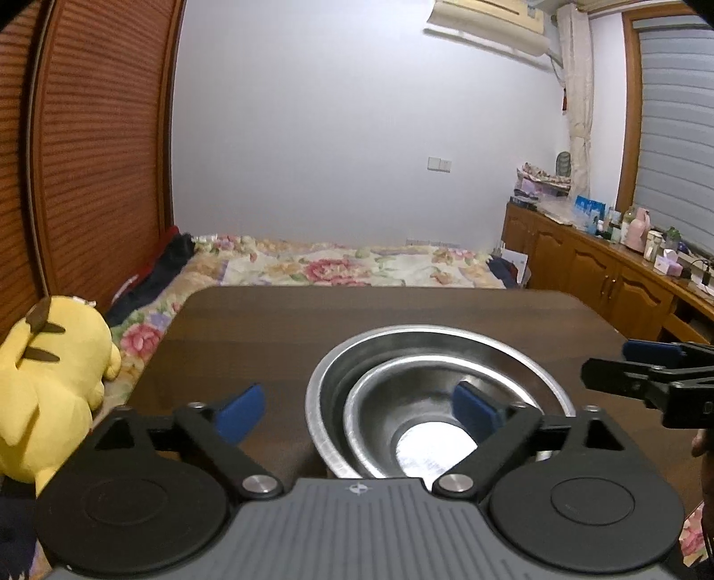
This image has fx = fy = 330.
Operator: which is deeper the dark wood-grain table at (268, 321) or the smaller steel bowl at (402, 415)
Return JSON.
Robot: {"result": "dark wood-grain table"}
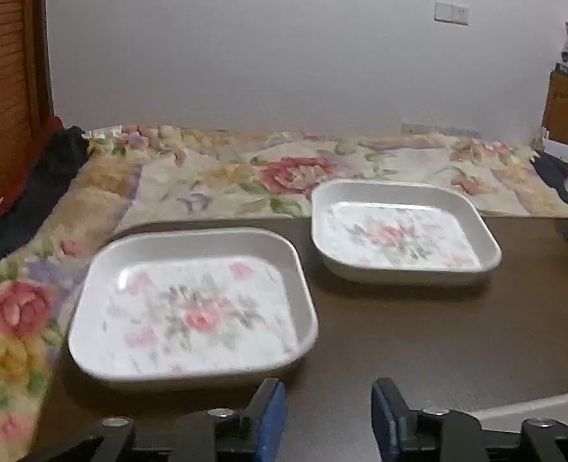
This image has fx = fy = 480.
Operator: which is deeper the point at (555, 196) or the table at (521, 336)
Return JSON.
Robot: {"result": "point at (555, 196)"}
